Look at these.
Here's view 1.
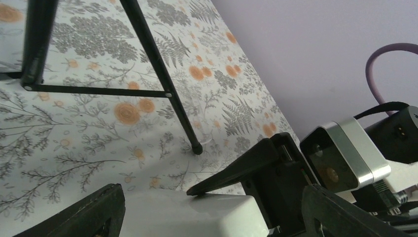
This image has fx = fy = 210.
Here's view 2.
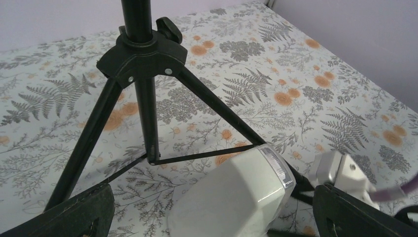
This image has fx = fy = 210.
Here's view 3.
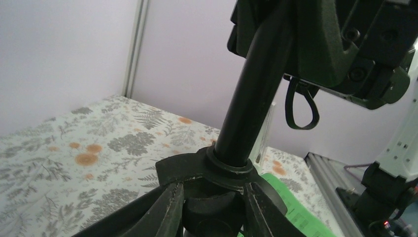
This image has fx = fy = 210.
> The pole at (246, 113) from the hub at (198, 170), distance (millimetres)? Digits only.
36
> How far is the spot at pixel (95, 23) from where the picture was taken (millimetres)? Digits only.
548
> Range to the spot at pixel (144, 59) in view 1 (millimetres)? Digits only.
409
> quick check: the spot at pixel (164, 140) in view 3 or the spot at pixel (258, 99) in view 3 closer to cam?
spot at pixel (258, 99) in view 3
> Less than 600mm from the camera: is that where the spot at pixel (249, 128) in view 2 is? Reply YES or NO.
YES
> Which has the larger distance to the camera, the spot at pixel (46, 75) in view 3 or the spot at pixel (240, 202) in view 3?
spot at pixel (46, 75) in view 3
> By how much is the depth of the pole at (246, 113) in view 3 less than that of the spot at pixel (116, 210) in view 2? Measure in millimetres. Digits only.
196
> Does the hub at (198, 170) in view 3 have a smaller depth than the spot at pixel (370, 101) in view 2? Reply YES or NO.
YES
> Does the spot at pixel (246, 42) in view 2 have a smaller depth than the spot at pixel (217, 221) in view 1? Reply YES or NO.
NO
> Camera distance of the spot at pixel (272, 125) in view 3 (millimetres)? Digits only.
788
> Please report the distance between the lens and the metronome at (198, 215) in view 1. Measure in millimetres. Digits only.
122
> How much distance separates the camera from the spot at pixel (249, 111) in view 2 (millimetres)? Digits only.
443
